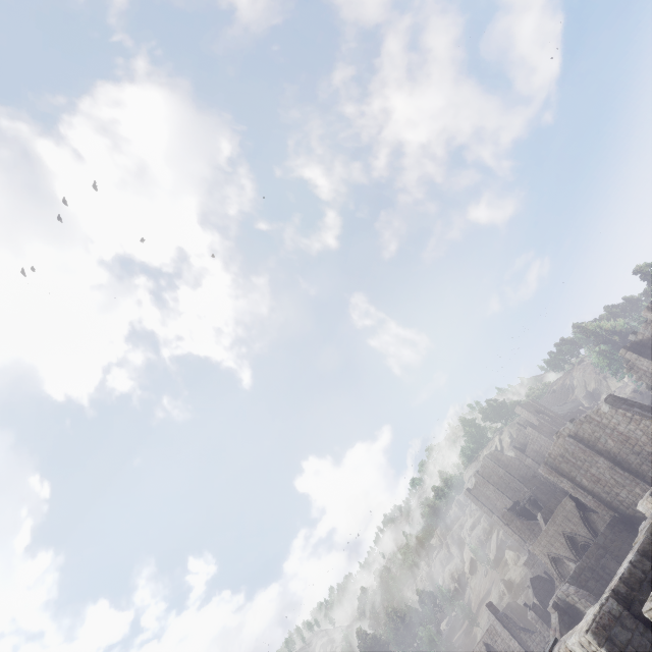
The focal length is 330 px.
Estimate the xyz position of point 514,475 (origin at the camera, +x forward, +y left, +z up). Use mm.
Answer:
(56906, -32988, -26052)

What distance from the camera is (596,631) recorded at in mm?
8375

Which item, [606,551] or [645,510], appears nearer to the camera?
[645,510]

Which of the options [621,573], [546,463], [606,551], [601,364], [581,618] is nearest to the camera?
[621,573]

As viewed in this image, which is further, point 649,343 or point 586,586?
point 649,343

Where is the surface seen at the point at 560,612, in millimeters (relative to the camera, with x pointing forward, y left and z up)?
(23203, -16714, -20411)

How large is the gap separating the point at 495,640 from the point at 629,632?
1876 inches

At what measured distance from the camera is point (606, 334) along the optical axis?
59.8 m

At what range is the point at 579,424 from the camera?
27844 mm

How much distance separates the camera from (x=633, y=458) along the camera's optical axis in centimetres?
2531

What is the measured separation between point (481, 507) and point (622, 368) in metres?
34.8

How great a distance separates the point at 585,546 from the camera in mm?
34969

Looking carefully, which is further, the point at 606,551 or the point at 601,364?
the point at 601,364

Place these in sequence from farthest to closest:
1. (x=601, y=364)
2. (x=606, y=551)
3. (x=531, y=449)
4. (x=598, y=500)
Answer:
(x=601, y=364)
(x=531, y=449)
(x=598, y=500)
(x=606, y=551)

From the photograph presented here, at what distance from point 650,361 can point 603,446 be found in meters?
9.24

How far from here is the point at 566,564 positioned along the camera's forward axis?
3400 centimetres

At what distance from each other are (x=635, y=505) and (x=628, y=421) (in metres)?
8.17

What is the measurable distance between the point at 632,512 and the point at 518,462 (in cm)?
3125

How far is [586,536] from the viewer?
3125 cm

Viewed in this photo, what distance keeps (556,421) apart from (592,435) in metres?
36.6

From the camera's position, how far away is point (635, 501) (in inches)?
1043

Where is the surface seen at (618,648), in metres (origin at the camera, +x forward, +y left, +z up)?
(8.09, -7.26, -8.00)

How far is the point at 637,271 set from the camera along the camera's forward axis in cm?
6512
